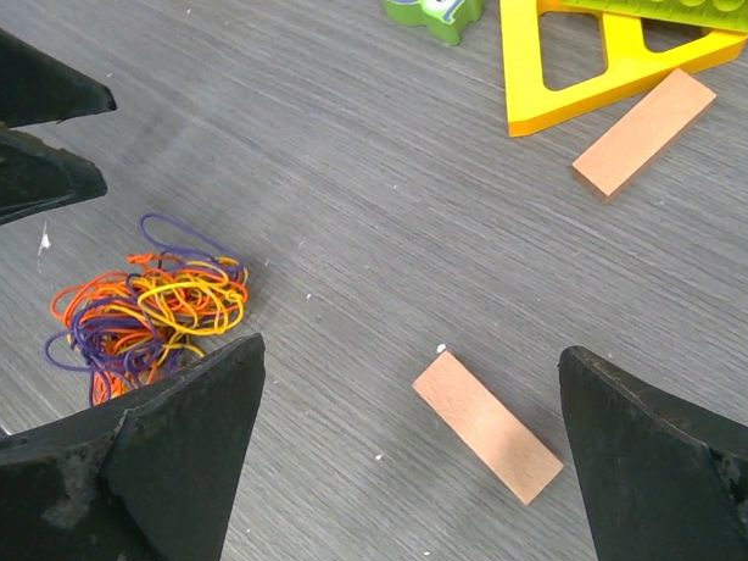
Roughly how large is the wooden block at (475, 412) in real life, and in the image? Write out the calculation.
Real size ≈ 7.5 cm
Edge pixels: (430, 365), (545, 486)
Size in the image = √((545 - 430)² + (486 - 365)²) = 167 px
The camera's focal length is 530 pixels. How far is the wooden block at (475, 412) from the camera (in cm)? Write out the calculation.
Depth = focal length × real size / size in the image = 530 × 7.5 / 167 = 23.8 cm
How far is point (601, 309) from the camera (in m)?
0.26
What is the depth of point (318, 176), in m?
0.31
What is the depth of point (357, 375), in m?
0.28
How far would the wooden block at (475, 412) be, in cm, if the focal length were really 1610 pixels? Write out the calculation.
Depth = focal length × real size / size in the image = 1610 × 7.5 / 167 = 72.3 cm
